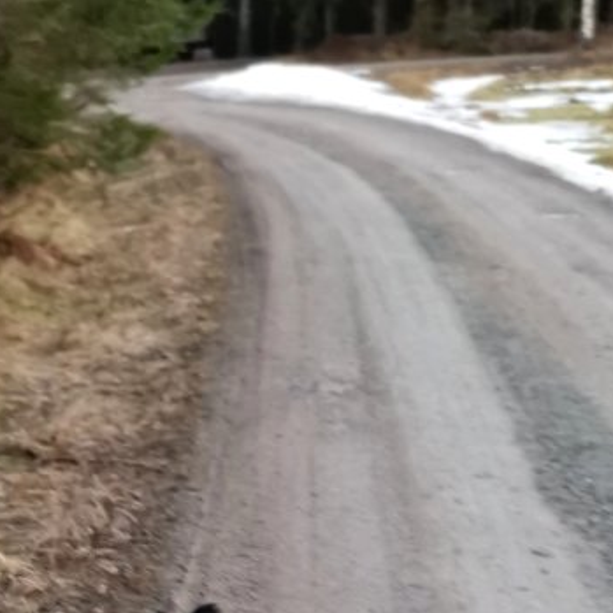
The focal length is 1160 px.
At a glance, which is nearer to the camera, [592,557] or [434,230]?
[592,557]

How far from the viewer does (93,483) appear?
5.63 metres

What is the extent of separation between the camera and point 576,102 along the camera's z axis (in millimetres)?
20922

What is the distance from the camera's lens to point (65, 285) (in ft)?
30.5

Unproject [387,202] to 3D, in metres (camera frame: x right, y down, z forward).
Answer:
(0.84, -1.06, 12.11)

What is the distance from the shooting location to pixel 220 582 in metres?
4.61

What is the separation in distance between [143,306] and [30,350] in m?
1.21

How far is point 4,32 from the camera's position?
286 inches

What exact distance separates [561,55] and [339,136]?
15.7 m

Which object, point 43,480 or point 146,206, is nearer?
point 43,480

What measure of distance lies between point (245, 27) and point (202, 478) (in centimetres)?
3749

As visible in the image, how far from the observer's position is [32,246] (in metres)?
9.57

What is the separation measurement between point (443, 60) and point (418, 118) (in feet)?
43.6

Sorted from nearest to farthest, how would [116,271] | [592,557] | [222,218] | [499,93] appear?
1. [592,557]
2. [116,271]
3. [222,218]
4. [499,93]

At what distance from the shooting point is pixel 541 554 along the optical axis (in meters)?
4.70

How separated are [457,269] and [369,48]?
92.7 feet

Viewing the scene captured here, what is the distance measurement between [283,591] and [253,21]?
47.0 metres

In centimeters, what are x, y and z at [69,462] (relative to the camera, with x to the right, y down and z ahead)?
(-118, 79, 590)

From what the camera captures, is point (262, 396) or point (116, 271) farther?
point (116, 271)

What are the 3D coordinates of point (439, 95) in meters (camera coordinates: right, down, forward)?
(2.70, -4.21, 23.67)

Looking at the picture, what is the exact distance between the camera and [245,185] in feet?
44.8

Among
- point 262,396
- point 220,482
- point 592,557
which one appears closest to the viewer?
point 592,557

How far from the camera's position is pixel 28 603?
455 centimetres
